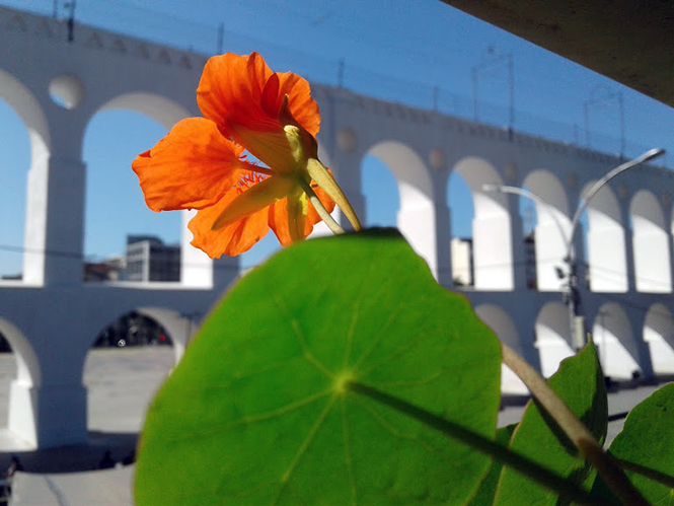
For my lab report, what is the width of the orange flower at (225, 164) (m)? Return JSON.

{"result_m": 0.052}

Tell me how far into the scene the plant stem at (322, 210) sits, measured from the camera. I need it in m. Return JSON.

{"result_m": 0.210}

